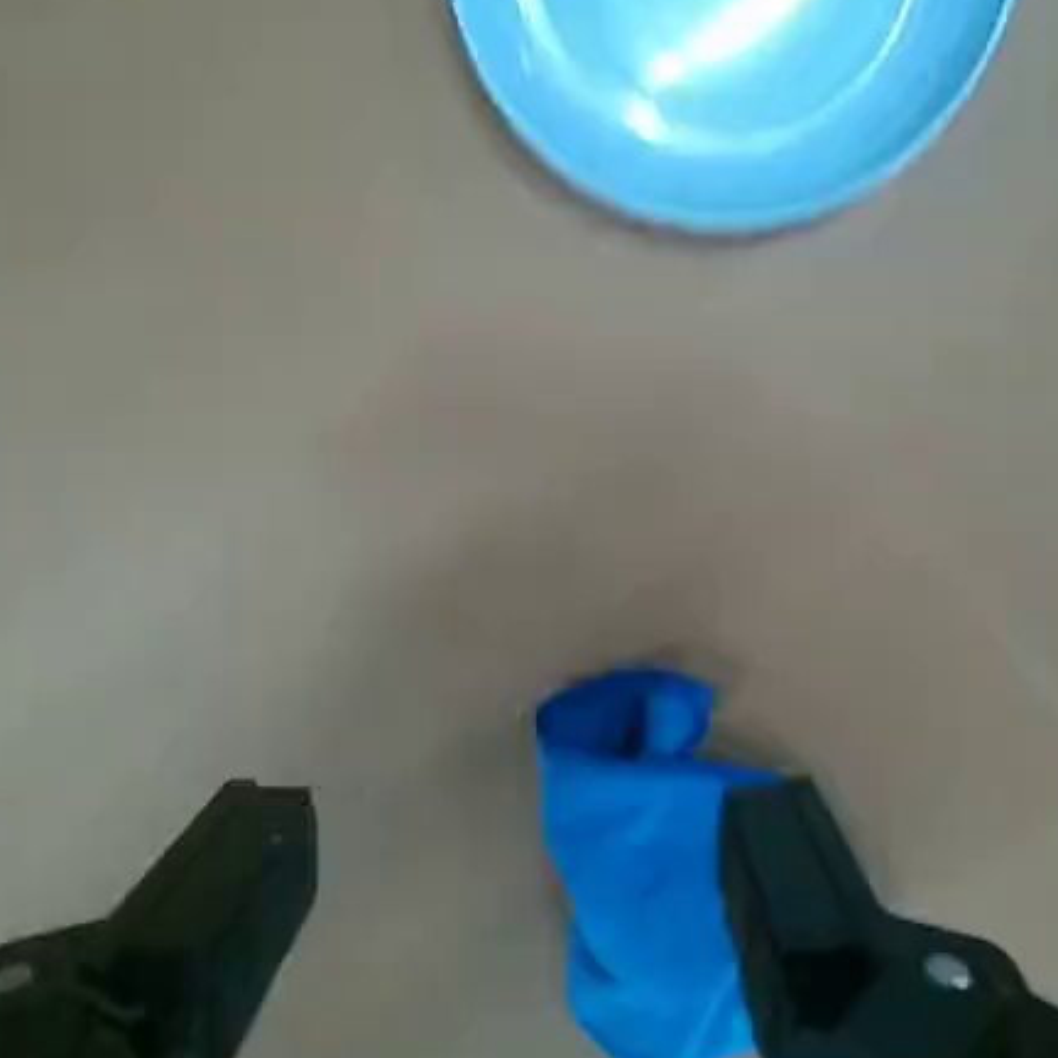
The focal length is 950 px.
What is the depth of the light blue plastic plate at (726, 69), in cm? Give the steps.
Actual size ≈ 17.7 cm
Opposite edges: (476, 68), (983, 68)
Size in the image = 983 − 476 = 507 px
Depth = focal length × actual size / size in the image = 950 × 17.7 / 507 = 33.2 cm
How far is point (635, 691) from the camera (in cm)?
38.5
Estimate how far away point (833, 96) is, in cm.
34.4
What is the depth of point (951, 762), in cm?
41.1
